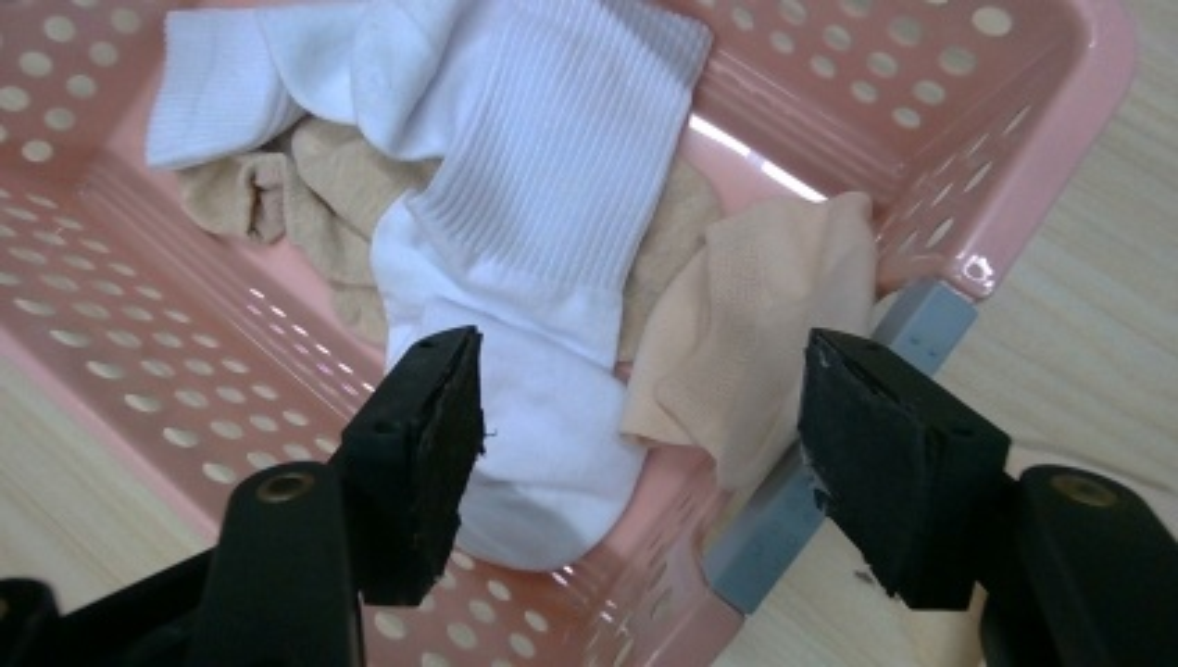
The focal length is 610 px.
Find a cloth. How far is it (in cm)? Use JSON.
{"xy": [773, 282], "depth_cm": 17.2}
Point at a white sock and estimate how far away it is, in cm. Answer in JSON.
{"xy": [554, 479], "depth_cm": 20.2}
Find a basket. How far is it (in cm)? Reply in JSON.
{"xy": [929, 104], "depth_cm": 17.0}
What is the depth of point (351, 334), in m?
0.23
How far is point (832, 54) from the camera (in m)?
0.18
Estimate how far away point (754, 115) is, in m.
0.21
